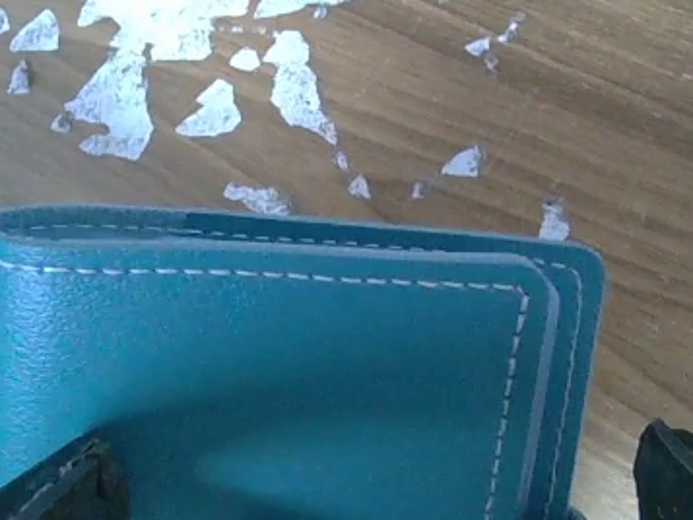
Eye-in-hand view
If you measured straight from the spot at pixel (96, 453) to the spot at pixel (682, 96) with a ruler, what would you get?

12.6 centimeters

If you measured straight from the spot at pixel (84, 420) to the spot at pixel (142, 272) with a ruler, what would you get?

2.0 centimeters

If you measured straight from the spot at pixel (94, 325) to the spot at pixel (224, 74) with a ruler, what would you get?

11.3 centimeters

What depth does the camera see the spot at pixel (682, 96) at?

14.9 centimeters

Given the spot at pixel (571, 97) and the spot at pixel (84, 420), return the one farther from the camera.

the spot at pixel (571, 97)

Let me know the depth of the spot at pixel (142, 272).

8.8 centimeters

